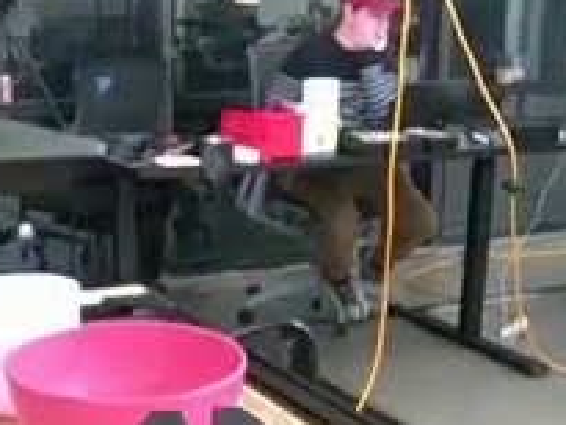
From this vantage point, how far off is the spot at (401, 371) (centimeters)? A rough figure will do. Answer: ~366 cm
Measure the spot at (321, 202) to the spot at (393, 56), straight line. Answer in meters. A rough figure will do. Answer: ~0.60 m
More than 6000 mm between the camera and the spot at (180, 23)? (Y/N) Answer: N
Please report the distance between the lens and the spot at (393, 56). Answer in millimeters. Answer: ~3534 mm
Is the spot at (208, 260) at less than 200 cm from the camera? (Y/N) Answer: N
